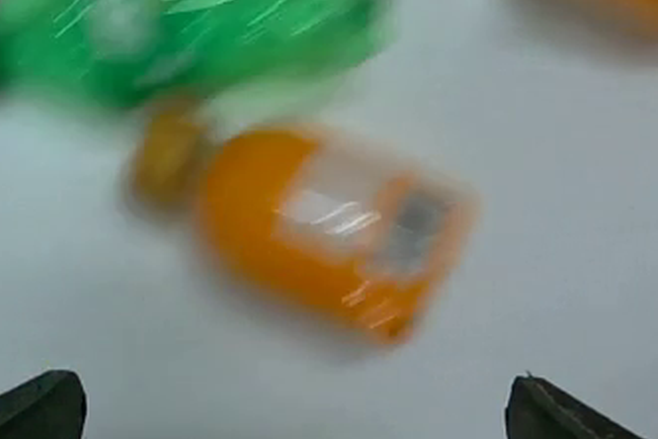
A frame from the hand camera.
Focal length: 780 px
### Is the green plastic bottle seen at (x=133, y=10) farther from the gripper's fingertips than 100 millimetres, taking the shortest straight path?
Yes

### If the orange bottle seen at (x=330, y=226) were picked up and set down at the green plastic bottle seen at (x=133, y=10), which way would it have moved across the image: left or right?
left

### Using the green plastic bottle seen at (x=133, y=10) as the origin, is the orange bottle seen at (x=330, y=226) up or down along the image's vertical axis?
down

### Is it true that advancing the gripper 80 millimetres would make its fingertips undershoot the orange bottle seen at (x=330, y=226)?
Yes

